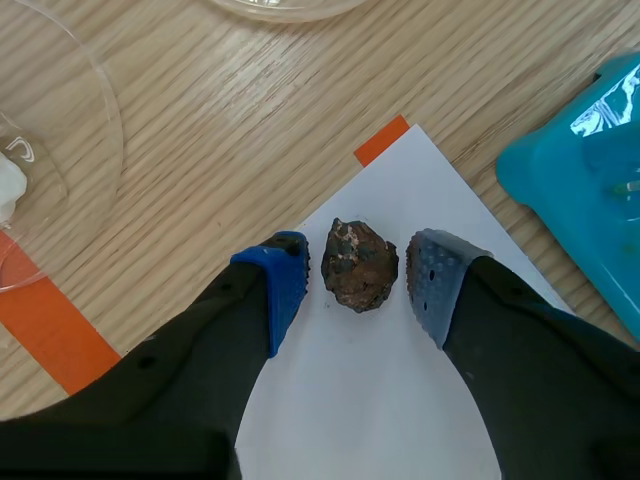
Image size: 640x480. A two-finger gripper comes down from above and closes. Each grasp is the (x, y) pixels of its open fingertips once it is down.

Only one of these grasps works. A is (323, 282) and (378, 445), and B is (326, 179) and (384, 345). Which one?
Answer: B

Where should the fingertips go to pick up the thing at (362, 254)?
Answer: [[318, 329], [393, 199]]

